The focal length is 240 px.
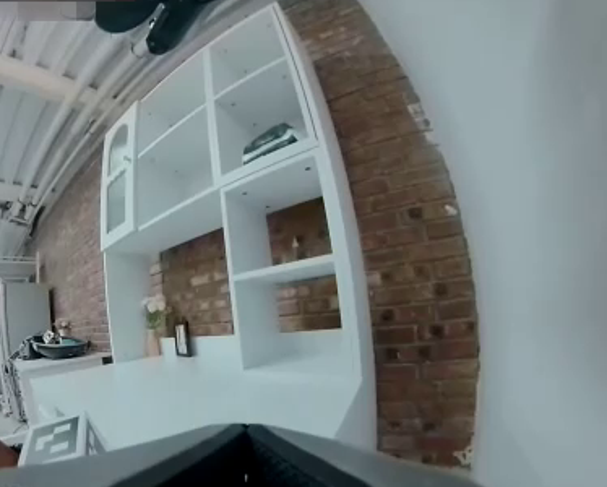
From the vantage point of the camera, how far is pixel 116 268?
0.917 m

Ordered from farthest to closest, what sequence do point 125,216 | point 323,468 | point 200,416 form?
point 125,216
point 200,416
point 323,468

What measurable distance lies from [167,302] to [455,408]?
1.306 m

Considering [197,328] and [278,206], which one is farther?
[197,328]

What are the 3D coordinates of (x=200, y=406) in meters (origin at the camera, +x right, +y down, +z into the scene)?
(-0.180, 0.295, 0.352)

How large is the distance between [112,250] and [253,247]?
727 mm

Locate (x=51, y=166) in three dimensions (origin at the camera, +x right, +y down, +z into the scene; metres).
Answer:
(-2.326, -0.915, 1.616)

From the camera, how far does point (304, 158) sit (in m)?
0.591

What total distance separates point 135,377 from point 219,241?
2.156 feet

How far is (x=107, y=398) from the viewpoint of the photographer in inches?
14.44

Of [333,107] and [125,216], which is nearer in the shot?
[125,216]

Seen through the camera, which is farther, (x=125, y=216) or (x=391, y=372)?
(x=125, y=216)

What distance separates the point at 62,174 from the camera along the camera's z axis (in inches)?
69.97

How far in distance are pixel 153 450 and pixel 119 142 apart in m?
1.352

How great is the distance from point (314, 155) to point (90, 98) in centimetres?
203.5

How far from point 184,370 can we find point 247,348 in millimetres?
242

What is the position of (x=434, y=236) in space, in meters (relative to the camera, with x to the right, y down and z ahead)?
(0.403, -0.033, 0.755)

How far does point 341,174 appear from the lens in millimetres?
708

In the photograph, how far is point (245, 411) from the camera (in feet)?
1.085

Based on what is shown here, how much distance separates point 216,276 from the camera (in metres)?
1.019

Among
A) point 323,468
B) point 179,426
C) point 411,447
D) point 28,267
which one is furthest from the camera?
point 28,267

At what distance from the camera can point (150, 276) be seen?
1087 mm

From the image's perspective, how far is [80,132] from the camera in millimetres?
1518
